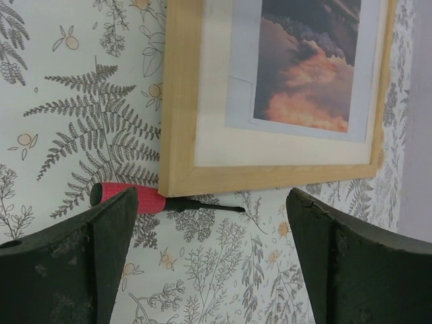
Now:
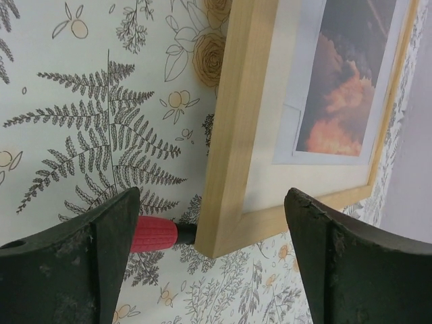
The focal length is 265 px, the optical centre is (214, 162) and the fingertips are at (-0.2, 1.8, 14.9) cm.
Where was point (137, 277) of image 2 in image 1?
[137, 239]
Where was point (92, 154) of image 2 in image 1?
[90, 135]
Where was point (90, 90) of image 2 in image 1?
[84, 87]
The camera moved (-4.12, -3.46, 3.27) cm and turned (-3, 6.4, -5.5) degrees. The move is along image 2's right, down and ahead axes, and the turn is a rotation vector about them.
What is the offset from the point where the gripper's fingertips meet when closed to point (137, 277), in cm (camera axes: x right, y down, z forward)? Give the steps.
In image 1: (137, 239)
Lens distortion: small
Corrected for the turn = (137, 239) rotated by (3, -6.4, 5.5) degrees = (98, 218)
Disparity in y = 218 - 277 = -59 px
Pixels from centre = 218 - 162 = 56 px
Depth = (focal length * move down - pixels from centre * move ahead) / disparity = (265 * (-3.46) - 56 * 3.27) / (-59) = (-916.9 - 183.12) / (-59) = -1100.02 / (-59) = 18.6 cm
Right of the camera = (x - centre x) * depth / focal length = (137 - 214) * 18.6 / 265 = -5.4 cm
Down from the camera = (y - centre y) * depth / focal length = (277 - 162) * 18.6 / 265 = 8.1 cm
From the fingertips = (right, down, depth) - fingertips = (-5.4, 8.1, 18.6) - (-0.2, 1.8, 14.9) = (-5.2, 6.3, 3.7) cm
Would closing now pinch that exact spot? no
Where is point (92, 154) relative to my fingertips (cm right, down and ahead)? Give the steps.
In image 1: (90, 135)
Lens distortion: small
Corrected for the turn = (90, 135) rotated by (3, -6.4, 5.5) degrees = (55, 105)
Disparity in y = 105 - 154 = -49 px
Pixels from centre = 105 - 162 = -57 px
Depth = (focal length * move down - pixels from centre * move ahead) / disparity = (265 * (-3.46) - (-57) * 3.27) / (-49) = (-916.9 - (-186.39)) / (-49) = -730.51 / (-49) = 14.9 cm
Right of the camera = (x - centre x) * depth / focal length = (92 - 214) * 14.9 / 265 = -6.9 cm
Down from the camera = (y - centre y) * depth / focal length = (154 - 162) * 14.9 / 265 = -0.4 cm
From the fingertips = (right, down, depth) - fingertips = (-6.9, -0.4, 14.9) - (-0.2, 1.8, 14.9) = (-6.7, -2.2, 0.0) cm
Would closing now pinch that exact spot? no
